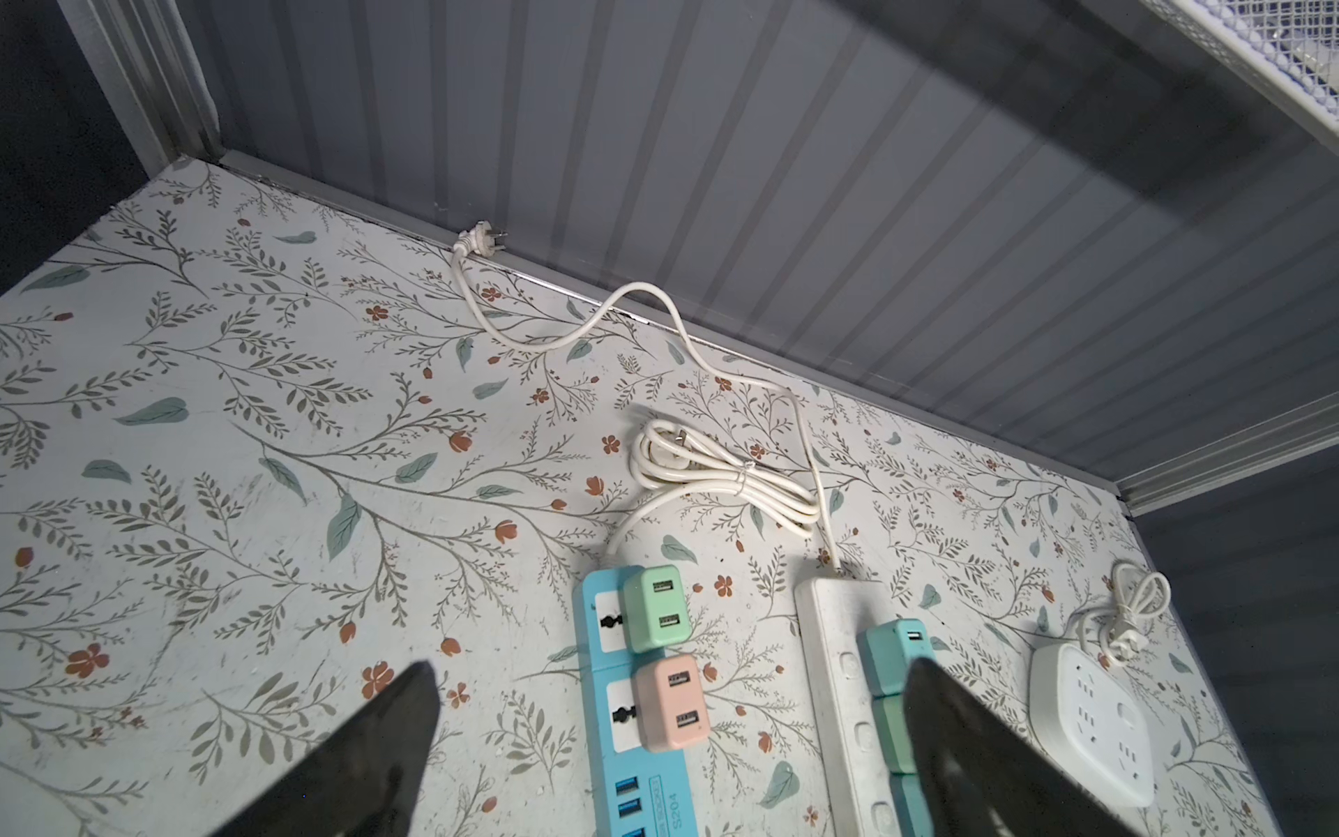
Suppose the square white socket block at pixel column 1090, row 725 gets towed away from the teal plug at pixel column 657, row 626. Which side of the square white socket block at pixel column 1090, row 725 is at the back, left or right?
left
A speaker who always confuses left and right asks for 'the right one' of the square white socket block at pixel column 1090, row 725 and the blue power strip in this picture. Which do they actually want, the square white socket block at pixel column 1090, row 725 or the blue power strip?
the blue power strip
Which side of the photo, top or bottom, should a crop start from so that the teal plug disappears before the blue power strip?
top
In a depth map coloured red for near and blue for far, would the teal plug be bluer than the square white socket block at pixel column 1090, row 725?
no
